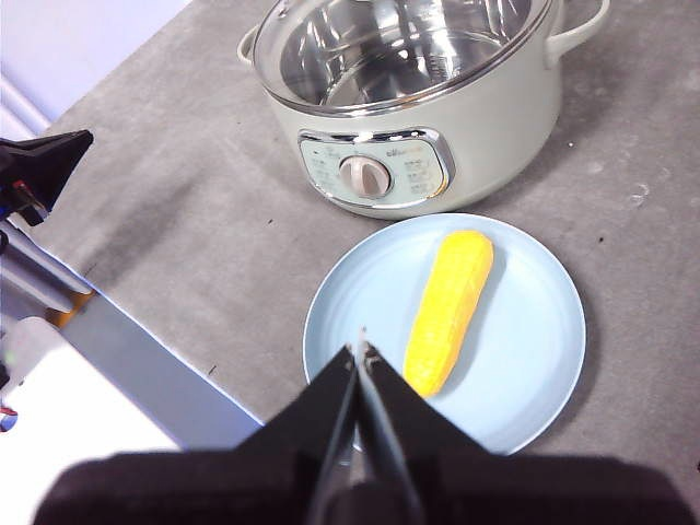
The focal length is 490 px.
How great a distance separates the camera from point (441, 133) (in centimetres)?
34.2

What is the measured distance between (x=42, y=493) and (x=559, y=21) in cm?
53.7

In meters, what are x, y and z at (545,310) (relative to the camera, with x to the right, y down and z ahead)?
(0.133, 0.035, 0.352)

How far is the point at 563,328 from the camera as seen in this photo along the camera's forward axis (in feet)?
1.105

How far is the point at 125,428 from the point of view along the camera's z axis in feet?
1.355

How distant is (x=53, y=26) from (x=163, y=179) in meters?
0.984

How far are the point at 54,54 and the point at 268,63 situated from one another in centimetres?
117.5

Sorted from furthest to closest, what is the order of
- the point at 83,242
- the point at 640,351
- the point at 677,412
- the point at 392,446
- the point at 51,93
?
the point at 51,93 > the point at 83,242 > the point at 640,351 > the point at 677,412 > the point at 392,446

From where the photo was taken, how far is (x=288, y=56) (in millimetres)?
432

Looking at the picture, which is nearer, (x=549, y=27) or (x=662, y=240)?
(x=549, y=27)

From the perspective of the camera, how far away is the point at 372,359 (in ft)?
0.386

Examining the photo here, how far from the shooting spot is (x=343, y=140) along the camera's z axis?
35.5 centimetres

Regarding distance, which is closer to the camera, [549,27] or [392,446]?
[392,446]

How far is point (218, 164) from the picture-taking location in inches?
22.62

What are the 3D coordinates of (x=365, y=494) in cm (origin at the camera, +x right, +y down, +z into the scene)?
(0.1, 3.4, 7.2)

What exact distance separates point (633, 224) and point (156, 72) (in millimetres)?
679

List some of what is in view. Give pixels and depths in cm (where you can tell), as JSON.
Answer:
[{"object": "yellow-orange corn", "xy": [448, 308], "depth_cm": 34.2}, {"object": "glass lid", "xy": [404, 49]}, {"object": "sage-green steamer", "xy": [492, 120], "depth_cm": 34.8}, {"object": "light-blue plate", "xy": [541, 328], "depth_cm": 34.6}]

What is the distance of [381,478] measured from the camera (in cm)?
9.5
